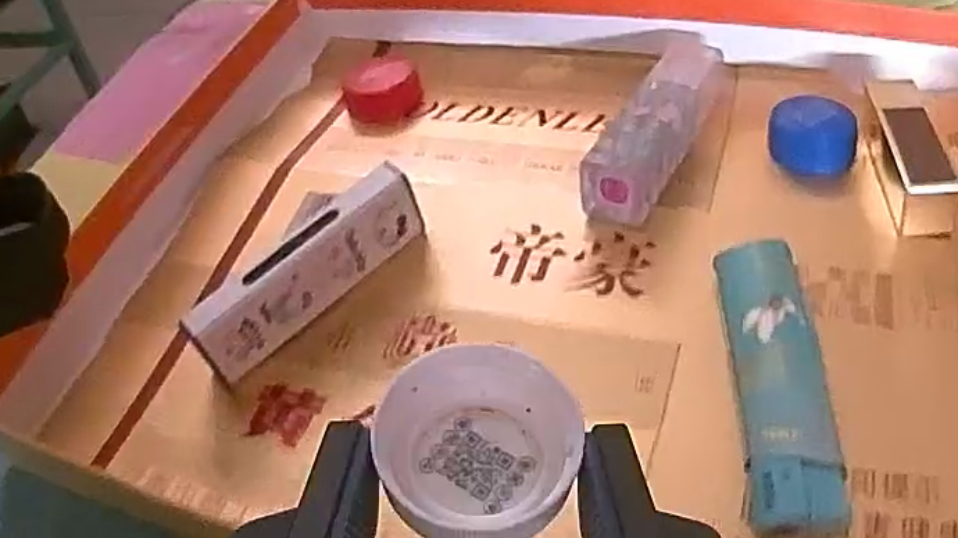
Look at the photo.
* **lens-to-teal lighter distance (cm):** 17.7
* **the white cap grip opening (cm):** 3.1
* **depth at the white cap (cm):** 12.5
